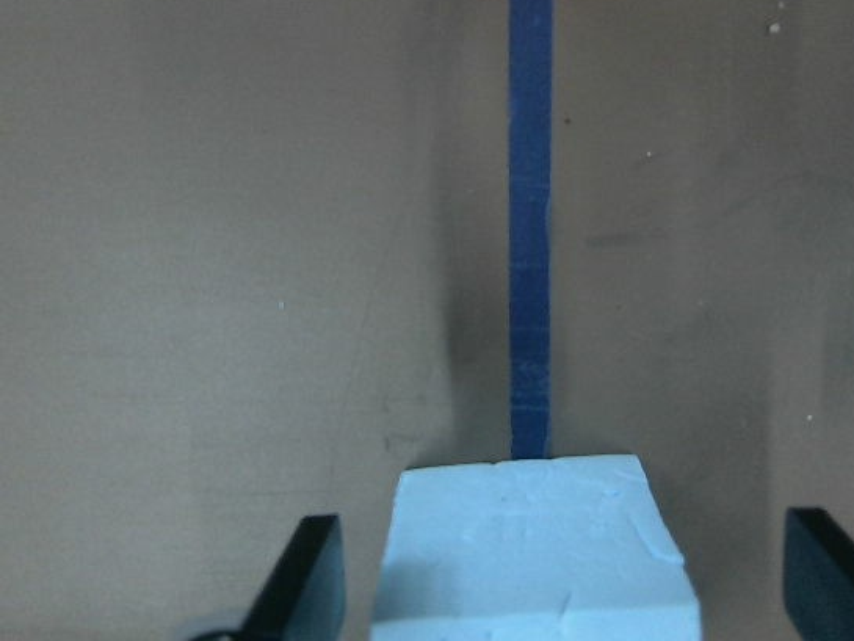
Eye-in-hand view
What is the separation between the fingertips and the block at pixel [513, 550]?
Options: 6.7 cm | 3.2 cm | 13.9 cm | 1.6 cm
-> 1.6 cm
